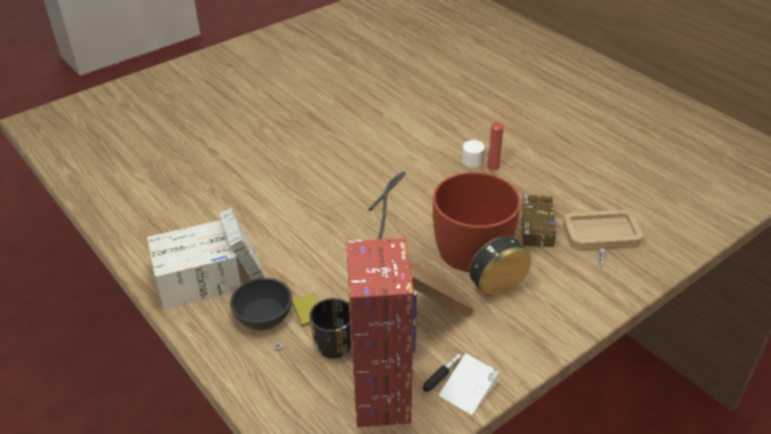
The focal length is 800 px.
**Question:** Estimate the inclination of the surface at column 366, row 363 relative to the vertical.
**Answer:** about 0°

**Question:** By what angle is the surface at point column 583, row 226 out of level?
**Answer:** about 1°

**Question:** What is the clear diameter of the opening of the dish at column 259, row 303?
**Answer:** about 7.6 cm

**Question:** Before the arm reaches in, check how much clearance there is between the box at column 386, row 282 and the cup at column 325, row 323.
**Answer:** about 2.2 cm

